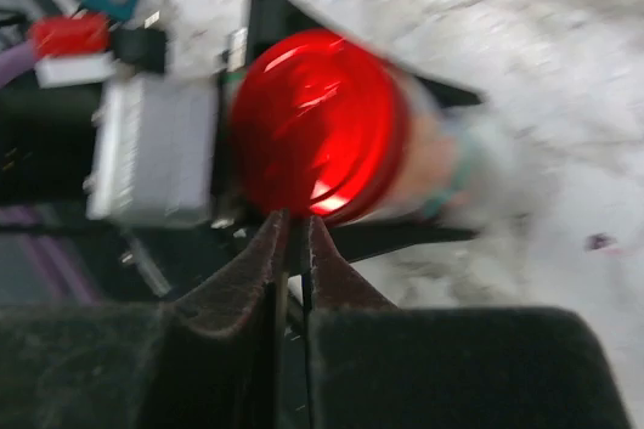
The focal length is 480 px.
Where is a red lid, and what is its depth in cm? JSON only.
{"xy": [318, 124], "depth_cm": 15.3}
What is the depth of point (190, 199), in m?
0.135
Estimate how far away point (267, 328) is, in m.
0.091
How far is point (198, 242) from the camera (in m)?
0.346
